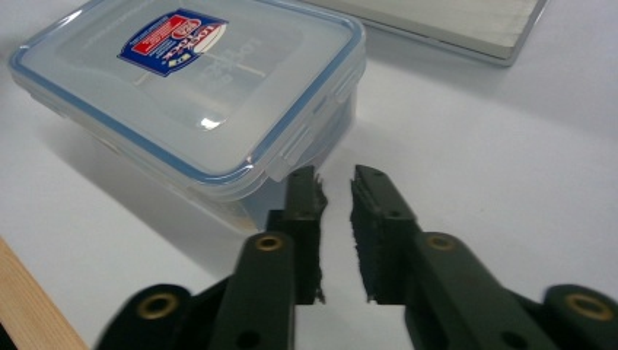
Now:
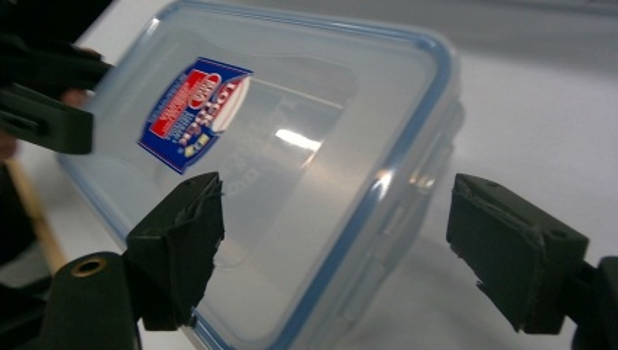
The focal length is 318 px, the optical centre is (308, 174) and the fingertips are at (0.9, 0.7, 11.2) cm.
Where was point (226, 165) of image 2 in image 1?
[205, 72]
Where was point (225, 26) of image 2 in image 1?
out of view
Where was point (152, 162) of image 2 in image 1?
[132, 71]
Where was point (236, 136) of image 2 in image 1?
[214, 56]
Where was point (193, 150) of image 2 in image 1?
[176, 63]
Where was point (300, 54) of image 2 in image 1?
[266, 18]
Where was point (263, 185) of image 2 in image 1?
[235, 84]
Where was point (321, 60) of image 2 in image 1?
[281, 23]
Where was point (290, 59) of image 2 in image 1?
[258, 20]
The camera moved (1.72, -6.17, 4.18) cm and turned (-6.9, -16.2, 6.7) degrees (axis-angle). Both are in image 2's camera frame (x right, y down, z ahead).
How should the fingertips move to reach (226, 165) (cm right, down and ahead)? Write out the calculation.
Match in image 1: (205, 72)
Lens distortion: small
Without the rotation = (205, 72) rotated by (6.9, 16.2, -6.7) degrees = (283, 42)
Parallax in y = 42 - 165 = -123 px
Pixels from centre = 42 - 174 = -132 px
Depth = (focal length × move down - pixels from centre × move ahead) / parallax = (318 × (-6.17) - (-132) × 4.18) / (-123) = (-1962.06 - (-551.76)) / (-123) = -1410.3 / (-123) = 11.5 cm
Right of the camera = (x - centre x) × depth / focal length = (226 - 308) × 11.5 / 318 = -3.0 cm
Down from the camera = (y - centre y) × depth / focal length = (165 - 174) × 11.5 / 318 = -0.3 cm
From the fingertips = (right, down, depth) - fingertips = (-3.0, -0.3, 11.5) - (0.9, 0.7, 11.2) = (-3.9, -1.0, 0.3) cm
If I closed now, would that point be between the fingertips? maybe
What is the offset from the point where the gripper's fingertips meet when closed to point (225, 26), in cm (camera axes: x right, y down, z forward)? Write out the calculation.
Match in image 1: out of view, so can't triangulate
Depth by eye ≈ 15.9 cm
Right of the camera = (x - centre x) × depth / focal length = (225 - 308) × 15.9 / 318 = -4.2 cm
Down from the camera = (y - centre y) × depth / focal length = (26 - 174) × 15.9 / 318 = -7.4 cm
From the fingertips = (right, down, depth) - fingertips = (-4.2, -7.4, 15.9) - (0.9, 0.7, 11.2) = (-5.1, -8.1, 4.7) cm
If I closed now, would that point be between the fingertips? no
